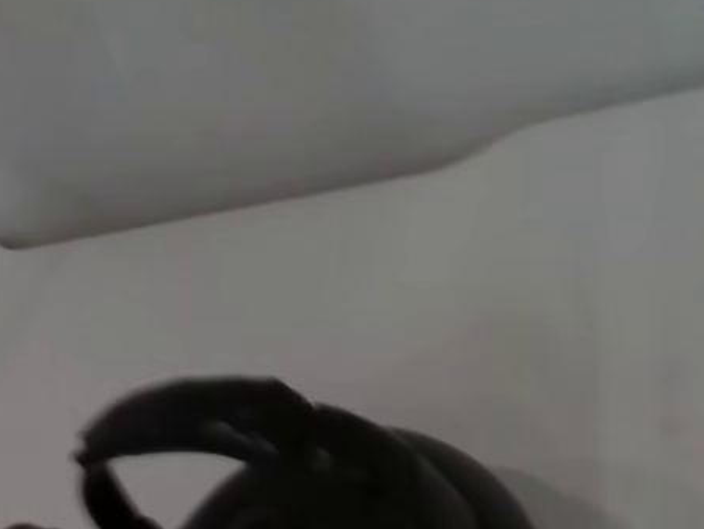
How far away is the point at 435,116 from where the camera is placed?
1.755 ft

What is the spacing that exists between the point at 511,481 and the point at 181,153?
12.98 inches

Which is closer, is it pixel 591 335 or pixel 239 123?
pixel 591 335

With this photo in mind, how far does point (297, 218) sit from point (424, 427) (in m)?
0.185

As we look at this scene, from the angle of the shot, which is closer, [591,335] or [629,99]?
[591,335]

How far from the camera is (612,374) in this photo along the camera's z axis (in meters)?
0.377

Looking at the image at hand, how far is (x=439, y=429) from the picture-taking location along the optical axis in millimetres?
396

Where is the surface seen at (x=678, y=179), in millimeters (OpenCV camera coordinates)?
(152, -40, 438)

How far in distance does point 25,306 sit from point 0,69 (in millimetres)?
143

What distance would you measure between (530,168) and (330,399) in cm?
16.1

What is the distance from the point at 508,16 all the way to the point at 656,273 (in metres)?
0.156

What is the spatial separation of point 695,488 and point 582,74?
24.3cm

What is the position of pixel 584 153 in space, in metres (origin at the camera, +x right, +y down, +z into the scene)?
(0.118, -0.057, 0.480)

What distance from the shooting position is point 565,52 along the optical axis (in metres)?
0.485

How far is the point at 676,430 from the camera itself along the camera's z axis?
0.347 m

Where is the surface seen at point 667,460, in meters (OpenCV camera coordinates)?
(0.115, 0.071, 0.340)

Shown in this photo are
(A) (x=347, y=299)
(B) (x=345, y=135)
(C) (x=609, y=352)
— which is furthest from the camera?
(B) (x=345, y=135)

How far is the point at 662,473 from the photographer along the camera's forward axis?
1.108ft

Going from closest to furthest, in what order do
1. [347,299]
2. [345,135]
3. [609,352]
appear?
[609,352], [347,299], [345,135]

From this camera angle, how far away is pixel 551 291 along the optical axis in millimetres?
423

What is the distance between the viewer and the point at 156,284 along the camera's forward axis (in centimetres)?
56.2

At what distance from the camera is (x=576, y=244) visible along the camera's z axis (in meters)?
0.437

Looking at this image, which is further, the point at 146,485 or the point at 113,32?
the point at 113,32
